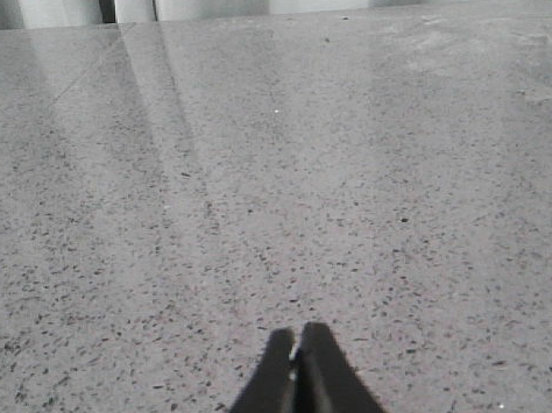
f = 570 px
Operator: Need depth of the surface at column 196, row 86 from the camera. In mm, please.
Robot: 446
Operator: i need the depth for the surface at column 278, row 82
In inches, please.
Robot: 17.3
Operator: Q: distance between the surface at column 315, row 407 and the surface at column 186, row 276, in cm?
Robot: 16.4
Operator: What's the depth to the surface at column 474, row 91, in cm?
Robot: 38.9
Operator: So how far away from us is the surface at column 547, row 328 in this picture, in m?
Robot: 0.198
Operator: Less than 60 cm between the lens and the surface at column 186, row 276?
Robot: yep
